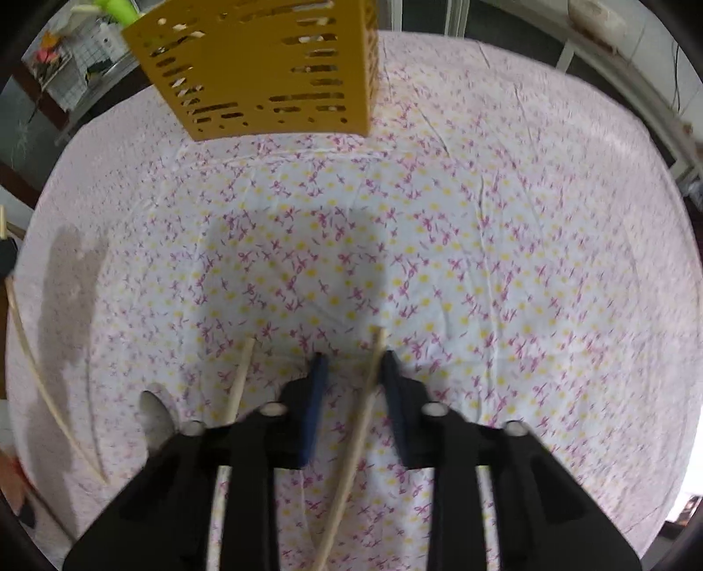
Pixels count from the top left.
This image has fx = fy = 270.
Q: Distance of the point at x=314, y=398 from camera < 50 millimeters? Return a boolean.
A: False
Q: nearer the camera? the point at x=197, y=478 or the point at x=538, y=169
A: The point at x=197, y=478.
Q: From this vantage point, how far off is the point at x=504, y=222?
A: About 137 millimeters.
